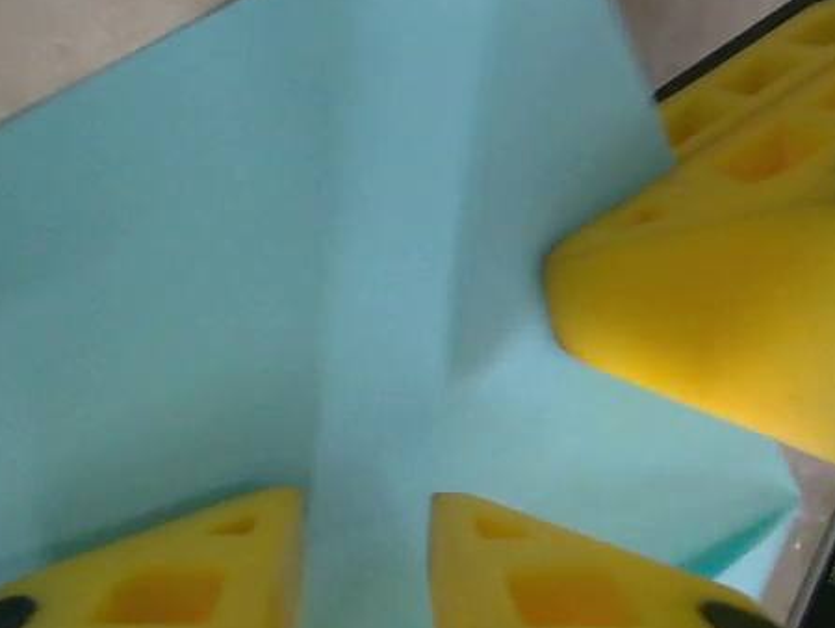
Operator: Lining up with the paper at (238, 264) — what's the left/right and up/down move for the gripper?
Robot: Left by 16 millimetres, up by 33 millimetres
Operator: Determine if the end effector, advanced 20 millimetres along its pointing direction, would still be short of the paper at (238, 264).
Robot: No
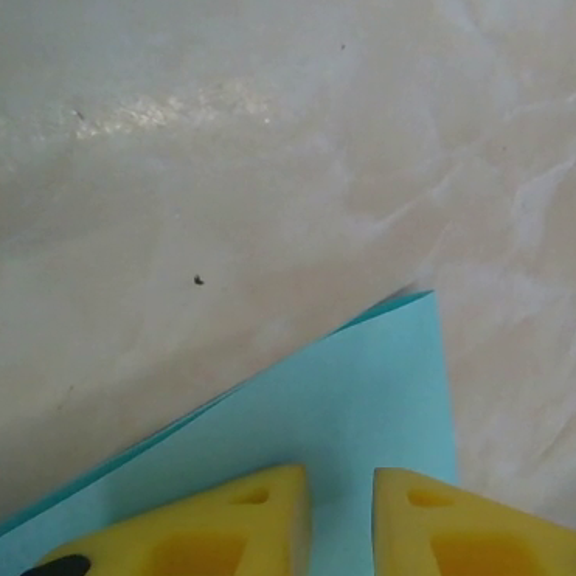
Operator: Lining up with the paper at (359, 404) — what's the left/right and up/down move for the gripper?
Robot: Right by 3 millimetres, up by 11 millimetres
